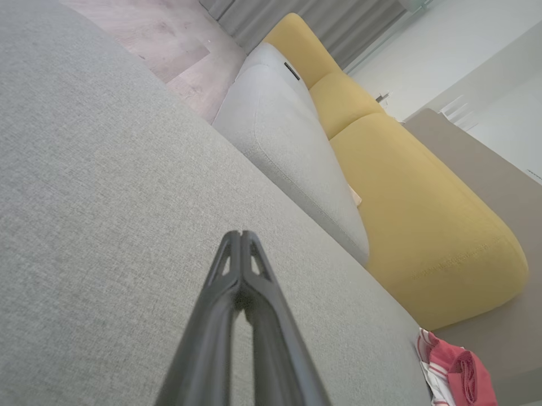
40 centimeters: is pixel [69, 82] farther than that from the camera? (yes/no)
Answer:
No
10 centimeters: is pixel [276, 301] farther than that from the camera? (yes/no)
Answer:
No
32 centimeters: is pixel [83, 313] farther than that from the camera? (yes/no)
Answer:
No
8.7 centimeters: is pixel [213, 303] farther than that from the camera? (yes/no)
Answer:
No
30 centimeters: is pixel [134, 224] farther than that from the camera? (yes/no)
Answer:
No
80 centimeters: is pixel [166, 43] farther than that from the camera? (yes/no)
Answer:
Yes
